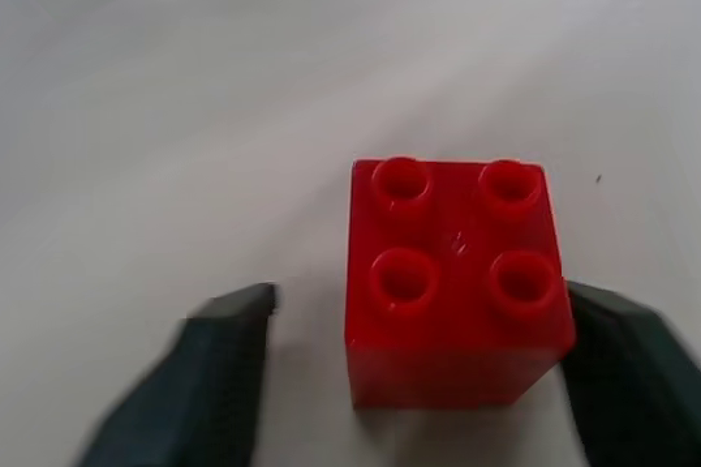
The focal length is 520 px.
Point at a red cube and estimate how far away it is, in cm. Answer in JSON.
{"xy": [460, 313], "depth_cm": 7.5}
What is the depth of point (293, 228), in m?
0.12
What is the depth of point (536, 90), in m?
0.15
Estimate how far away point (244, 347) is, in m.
0.08
